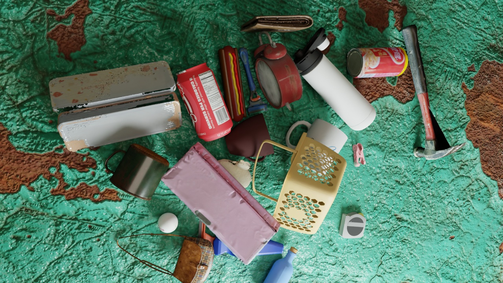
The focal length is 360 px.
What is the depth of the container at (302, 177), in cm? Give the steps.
Opposite edges: (311, 138), (280, 226)
Physical span across the view ≈ 18.7 cm
Span in pixels = √((311 - 280)² + (226 - 138)²) = 93 px
Depth = focal length · physical span / span in pixels = 360 · 18.7 / 93 = 72.4 cm
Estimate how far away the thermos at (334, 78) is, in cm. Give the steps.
Opposite edges: (307, 43), (361, 130)
Physical span across the view ≈ 22.5 cm
Span in pixels = √((361 - 307)² + (130 - 43)²) = 102 px
Depth = focal length · physical span / span in pixels = 360 · 22.5 / 102 = 79.4 cm
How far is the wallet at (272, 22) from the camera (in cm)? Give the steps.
Opposite edges: (243, 24), (313, 23)
Physical span across the view ≈ 14.0 cm
Span in pixels = √((313 - 243)² + (24 - 23)²) = 70 px
Depth = focal length · physical span / span in pixels = 360 · 14.0 / 70 = 72.0 cm
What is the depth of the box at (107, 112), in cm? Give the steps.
Opposite edges: (53, 110), (175, 83)
Physical span across the view ≈ 23.5 cm
Span in pixels = √((175 - 53)² + (110 - 83)²) = 125 px
Depth = focal length · physical span / span in pixels = 360 · 23.5 / 125 = 67.7 cm
